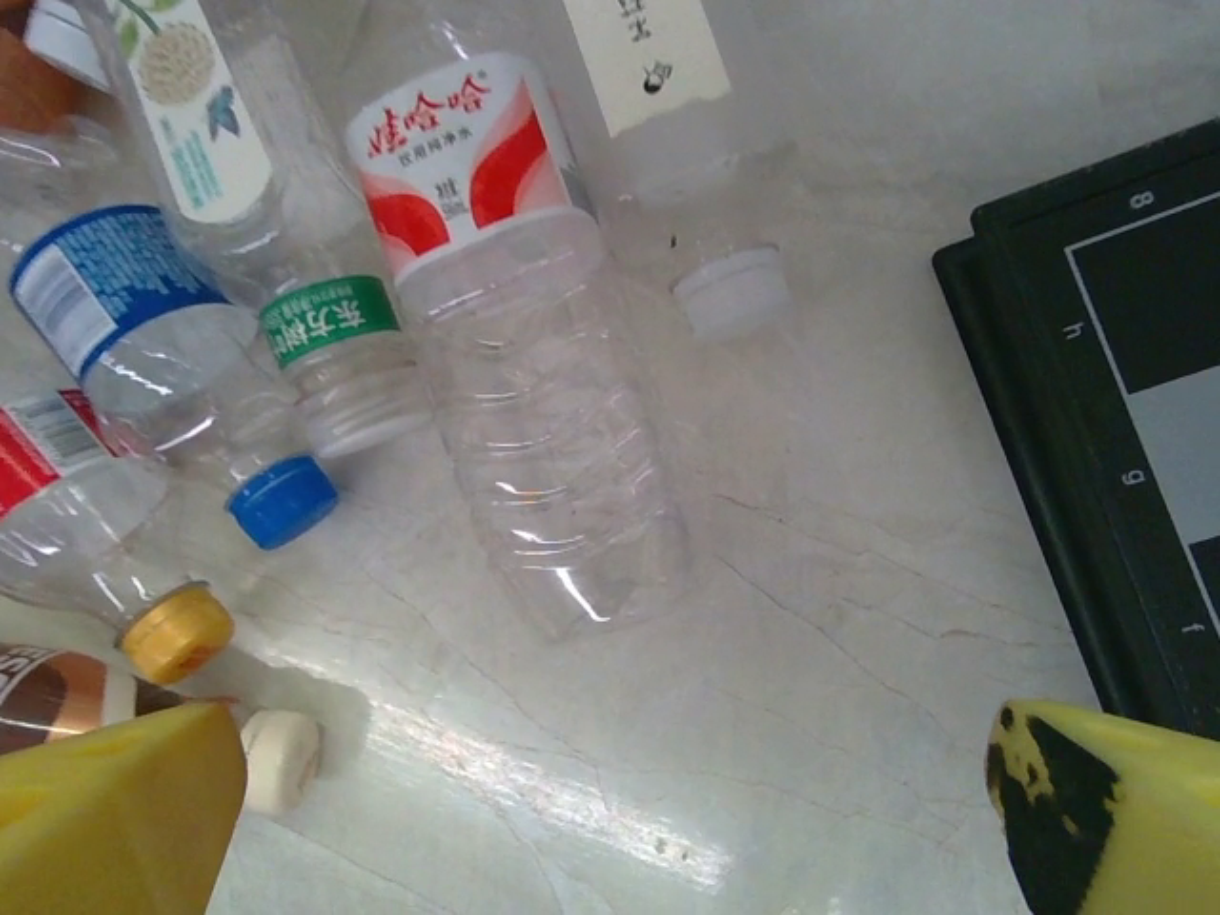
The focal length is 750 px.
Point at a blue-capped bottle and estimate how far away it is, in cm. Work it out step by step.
Pixel: (286, 500)
Endpoints: (80, 385), (213, 289)
Apparent size = √((213 − 80)² + (385 − 289)²) = 164 px
True size ≈ 4.8 cm
Distance from the camera = focal length × true size ÷ apparent size = 750 × 4.8 ÷ 164 = 22.0 cm
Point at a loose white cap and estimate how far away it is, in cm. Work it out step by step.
Pixel: (286, 759)
Endpoints: (281, 711), (281, 814)
Apparent size = 814 − 711 = 103 px
True size ≈ 3.2 cm
Distance from the camera = focal length × true size ÷ apparent size = 750 × 3.2 ÷ 103 = 23.3 cm
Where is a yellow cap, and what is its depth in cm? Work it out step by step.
Pixel: (176, 633)
Endpoints: (154, 603), (200, 666)
Apparent size = √((200 − 154)² + (666 − 603)²) = 78 px
True size ≈ 2.6 cm
Distance from the camera = focal length × true size ÷ apparent size = 750 × 2.6 ÷ 78 = 25.0 cm
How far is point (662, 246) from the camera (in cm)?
21.1
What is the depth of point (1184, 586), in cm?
18.4
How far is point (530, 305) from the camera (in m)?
0.21
